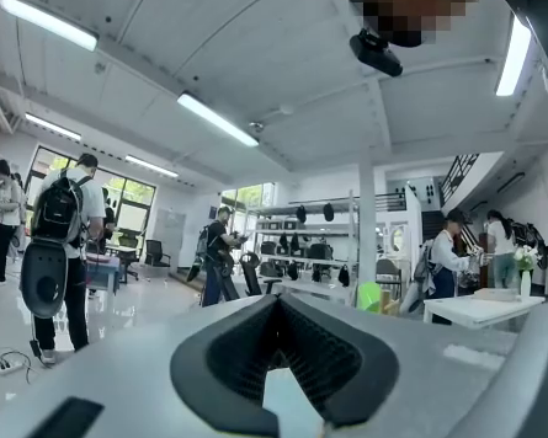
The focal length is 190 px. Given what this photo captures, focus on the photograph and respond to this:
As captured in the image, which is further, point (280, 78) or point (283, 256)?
point (283, 256)

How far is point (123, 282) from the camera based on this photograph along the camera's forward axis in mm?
3348

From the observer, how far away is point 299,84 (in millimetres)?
1752

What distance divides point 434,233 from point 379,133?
21.106 ft

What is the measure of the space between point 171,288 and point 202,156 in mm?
3033

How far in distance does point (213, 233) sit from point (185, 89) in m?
1.942

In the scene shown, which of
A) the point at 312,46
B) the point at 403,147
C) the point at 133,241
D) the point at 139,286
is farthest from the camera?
the point at 133,241

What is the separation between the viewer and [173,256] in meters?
5.065

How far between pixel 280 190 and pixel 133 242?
6.081m

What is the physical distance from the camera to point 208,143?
321.2 centimetres

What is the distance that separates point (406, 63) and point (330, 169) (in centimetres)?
218.2

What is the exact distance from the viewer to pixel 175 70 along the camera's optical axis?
159.6 centimetres

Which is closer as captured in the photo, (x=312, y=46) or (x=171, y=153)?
(x=312, y=46)

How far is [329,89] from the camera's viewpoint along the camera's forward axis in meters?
1.757

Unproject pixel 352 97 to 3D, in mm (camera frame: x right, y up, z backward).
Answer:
(948, 1447, -1853)

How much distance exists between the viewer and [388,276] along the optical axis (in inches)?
112.95

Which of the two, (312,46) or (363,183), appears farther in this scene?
(363,183)

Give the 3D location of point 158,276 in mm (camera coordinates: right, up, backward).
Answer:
(-3196, -1636, -4678)

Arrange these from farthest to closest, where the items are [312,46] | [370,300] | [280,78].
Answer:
1. [280,78]
2. [312,46]
3. [370,300]

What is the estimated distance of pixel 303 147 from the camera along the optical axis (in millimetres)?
3085

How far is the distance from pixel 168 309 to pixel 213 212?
142.49 inches

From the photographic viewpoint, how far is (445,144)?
85.35 inches

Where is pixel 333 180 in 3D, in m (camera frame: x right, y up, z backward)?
(2.391, 1.550, -7.187)
